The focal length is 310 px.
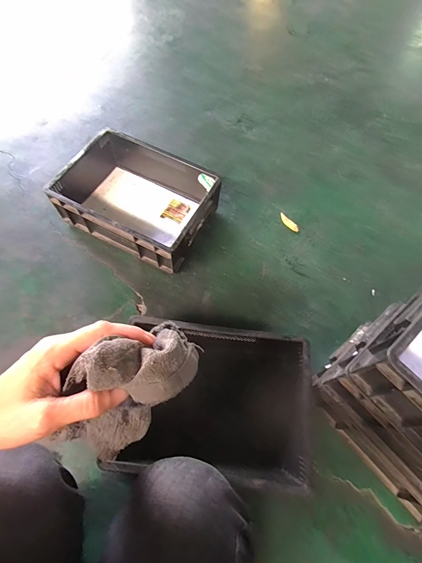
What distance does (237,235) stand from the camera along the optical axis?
816 millimetres

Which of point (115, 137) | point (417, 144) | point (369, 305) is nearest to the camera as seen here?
point (369, 305)

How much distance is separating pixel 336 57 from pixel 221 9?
2.074 ft

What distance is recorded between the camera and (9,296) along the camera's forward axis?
675mm

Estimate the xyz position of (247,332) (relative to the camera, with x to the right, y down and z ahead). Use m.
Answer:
(0.068, 0.095, 0.572)

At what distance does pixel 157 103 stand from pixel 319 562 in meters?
1.298

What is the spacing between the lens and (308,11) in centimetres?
142.4

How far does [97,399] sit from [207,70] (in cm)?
130.5

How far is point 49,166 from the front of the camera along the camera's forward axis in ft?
3.038

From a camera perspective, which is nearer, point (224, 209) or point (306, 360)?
point (306, 360)

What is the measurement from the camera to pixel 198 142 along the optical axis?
0.992 metres

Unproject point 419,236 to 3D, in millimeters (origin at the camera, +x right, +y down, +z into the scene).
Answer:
(555, -119, 818)

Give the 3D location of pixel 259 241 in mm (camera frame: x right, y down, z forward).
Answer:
(129, -106, 815)

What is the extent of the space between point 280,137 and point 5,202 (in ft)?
2.802

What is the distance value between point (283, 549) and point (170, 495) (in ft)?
1.421

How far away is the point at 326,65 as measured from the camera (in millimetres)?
1257

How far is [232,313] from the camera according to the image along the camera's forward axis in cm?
72.2

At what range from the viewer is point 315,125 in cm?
104.1

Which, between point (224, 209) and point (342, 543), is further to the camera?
point (224, 209)

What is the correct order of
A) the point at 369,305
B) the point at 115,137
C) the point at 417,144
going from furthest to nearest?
the point at 417,144 → the point at 115,137 → the point at 369,305

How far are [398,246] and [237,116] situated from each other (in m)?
0.662

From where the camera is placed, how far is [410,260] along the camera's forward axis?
2.581 ft
